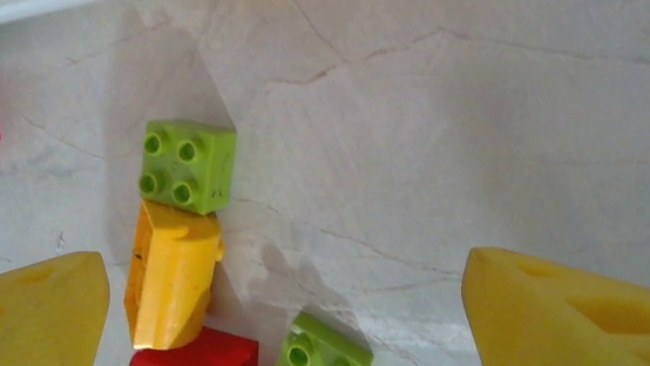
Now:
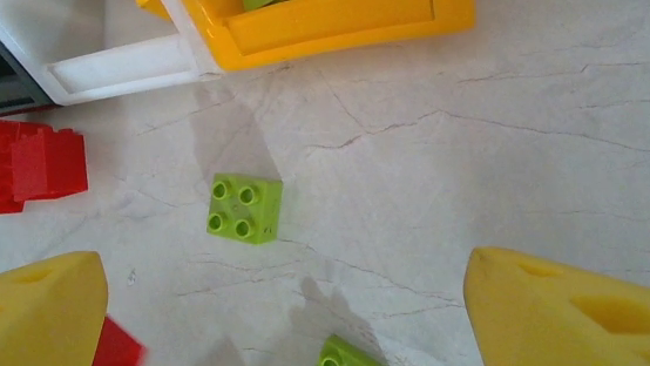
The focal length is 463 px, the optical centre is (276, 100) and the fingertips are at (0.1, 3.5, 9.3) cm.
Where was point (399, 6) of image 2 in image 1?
out of view
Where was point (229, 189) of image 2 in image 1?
[165, 142]
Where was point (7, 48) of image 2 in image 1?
out of view
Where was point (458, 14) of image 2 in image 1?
out of view
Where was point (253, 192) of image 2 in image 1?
[195, 147]
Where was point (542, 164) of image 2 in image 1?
[579, 100]
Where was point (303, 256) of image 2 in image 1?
[264, 219]
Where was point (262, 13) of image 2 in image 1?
out of view
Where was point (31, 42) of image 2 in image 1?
out of view
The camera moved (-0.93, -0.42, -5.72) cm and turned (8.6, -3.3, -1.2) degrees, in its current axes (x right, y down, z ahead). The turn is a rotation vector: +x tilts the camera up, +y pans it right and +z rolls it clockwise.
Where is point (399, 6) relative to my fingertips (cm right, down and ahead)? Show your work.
In image 1: out of view, so can't triangulate
Depth by eye ≈ 19.0 cm
Right of the camera = (x - centre x) × depth / focal length = (399 - 276) × 19.0 / 463 = 5.0 cm
Down from the camera = (y - centre y) × depth / focal length = (6 - 100) × 19.0 / 463 = -3.9 cm
From the fingertips = (right, down, depth) - fingertips = (5.0, -3.9, 19.0) - (0.1, 3.5, 9.3) = (4.9, -7.4, 9.7) cm
Would the fingertips close on that exact spot? no
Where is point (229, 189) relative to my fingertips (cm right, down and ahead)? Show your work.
In image 1: (165, 142)
Lens distortion: small
With the camera's turn undone = (165, 142) rotated by (-8.6, 3.3, 1.2) degrees = (189, 211)
Parallax in x = 189 - 229 = -40 px
Pixels from centre = 189 - 276 = -87 px
Depth = (focal length × move right - pixels from centre × move ahead) / parallax = (463 × (-0.93) - (-87) × (-5.72)) / (-40) = (-430.59 - 497.64) / (-40) = -928.23 / (-40) = 23.2 cm
Right of the camera = (x - centre x) × depth / focal length = (229 - 276) × 23.2 / 463 = -2.4 cm
Down from the camera = (y - centre y) × depth / focal length = (189 - 100) × 23.2 / 463 = 4.5 cm
From the fingertips = (right, down, depth) - fingertips = (-2.4, 4.5, 23.2) - (0.1, 3.5, 9.3) = (-2.5, 1.0, 13.9) cm
Would the fingertips close on that exact spot? no
